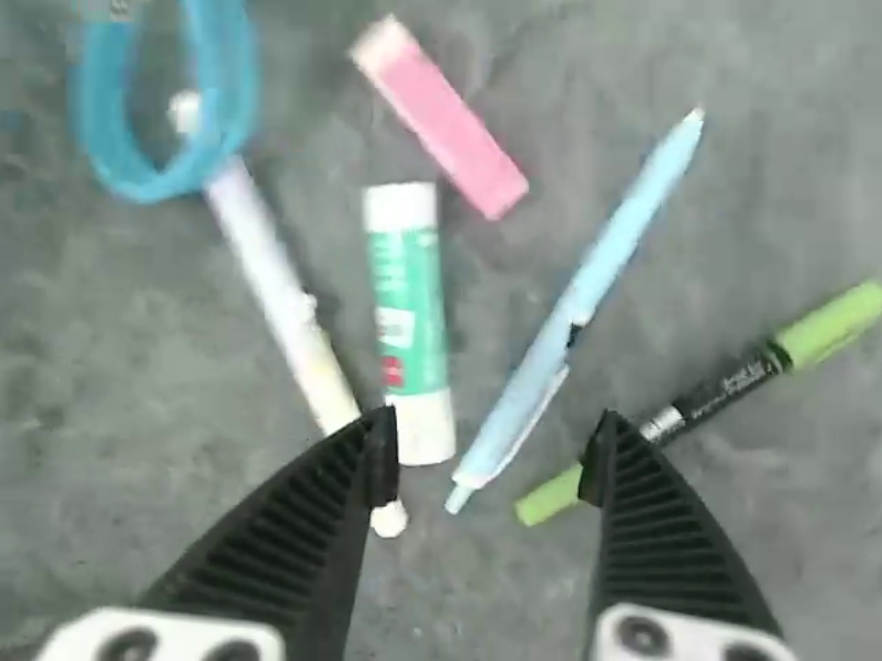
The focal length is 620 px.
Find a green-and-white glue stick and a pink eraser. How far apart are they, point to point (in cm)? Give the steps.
Green-and-white glue stick: pixel (408, 317), depth ≈ 18.2 cm
Pink eraser: pixel (440, 119), depth ≈ 18.2 cm
Difference in the image plane ≈ 5.9 cm
Depth difference = 18.2 - 18.2 = 0.0 cm
Straight-line distance = √(difference in the image plane² + depth difference²) = √(5.9² + 0.0²) = 5.9 cm
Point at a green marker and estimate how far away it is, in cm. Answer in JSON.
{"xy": [717, 401], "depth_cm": 20.4}
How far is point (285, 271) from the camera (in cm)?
18.8
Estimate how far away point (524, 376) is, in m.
0.200
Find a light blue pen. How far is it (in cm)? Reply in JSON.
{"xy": [579, 317], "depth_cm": 19.8}
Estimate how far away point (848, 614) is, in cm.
22.6
